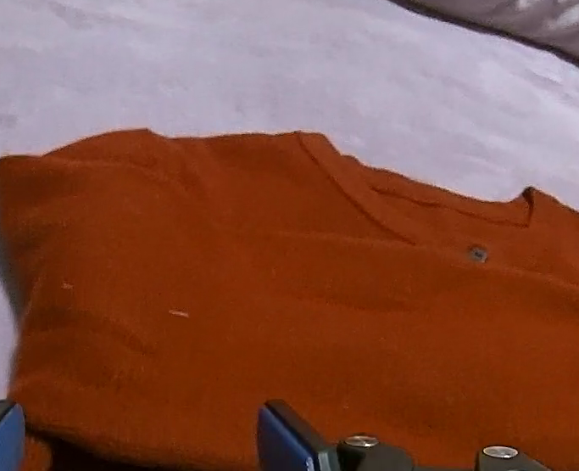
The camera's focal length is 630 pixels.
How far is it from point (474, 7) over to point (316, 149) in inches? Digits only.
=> 20.6
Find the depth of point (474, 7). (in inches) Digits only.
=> 30.2
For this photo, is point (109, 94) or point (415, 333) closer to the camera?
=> point (415, 333)
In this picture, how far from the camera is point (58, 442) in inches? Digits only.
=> 7.0
